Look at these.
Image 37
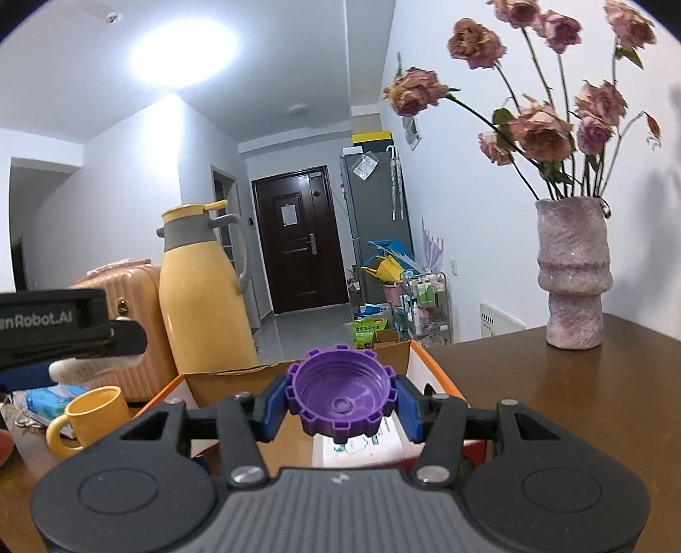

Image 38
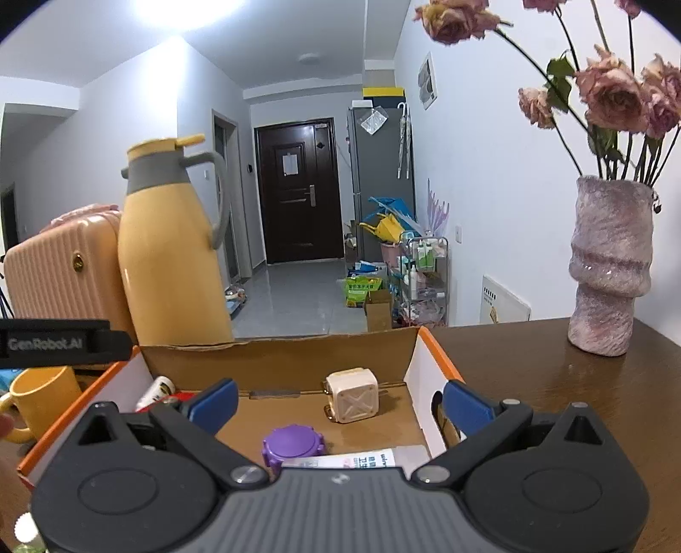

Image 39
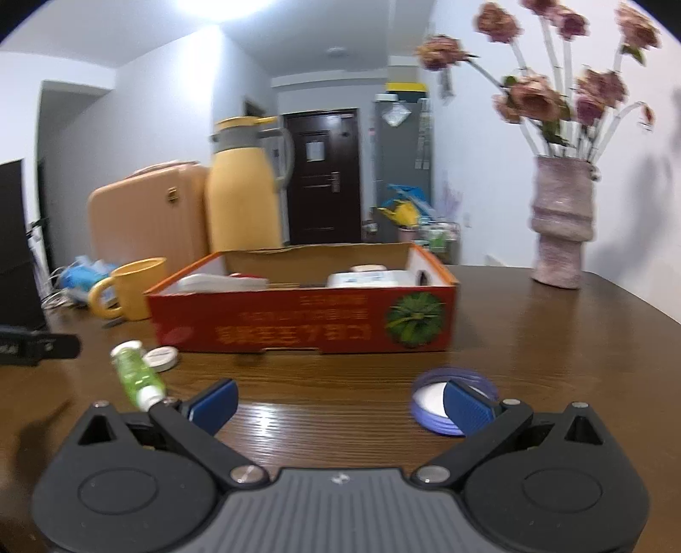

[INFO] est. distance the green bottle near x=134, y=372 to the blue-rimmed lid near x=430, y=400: 25.2 centimeters.
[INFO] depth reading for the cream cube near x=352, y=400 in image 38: 28.5 centimeters.
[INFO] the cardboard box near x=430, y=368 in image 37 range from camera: 33.0 centimeters.
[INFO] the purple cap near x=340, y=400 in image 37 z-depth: 13.5 centimeters.
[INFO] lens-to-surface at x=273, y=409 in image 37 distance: 10.6 centimeters.
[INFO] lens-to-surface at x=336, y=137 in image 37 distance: 431.2 centimeters.
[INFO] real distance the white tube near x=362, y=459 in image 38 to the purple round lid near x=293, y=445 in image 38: 10.1 centimeters.
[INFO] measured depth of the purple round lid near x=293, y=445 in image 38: 24.3 centimeters.
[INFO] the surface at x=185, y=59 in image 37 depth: 179.3 centimeters.
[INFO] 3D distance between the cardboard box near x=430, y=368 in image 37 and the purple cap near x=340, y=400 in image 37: 21.8 centimeters.
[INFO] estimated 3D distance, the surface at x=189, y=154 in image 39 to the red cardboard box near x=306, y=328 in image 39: 294.2 centimeters.
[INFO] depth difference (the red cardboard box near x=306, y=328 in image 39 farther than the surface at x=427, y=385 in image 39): 5.3 centimeters.
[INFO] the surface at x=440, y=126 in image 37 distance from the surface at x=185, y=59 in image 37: 218.2 centimeters.
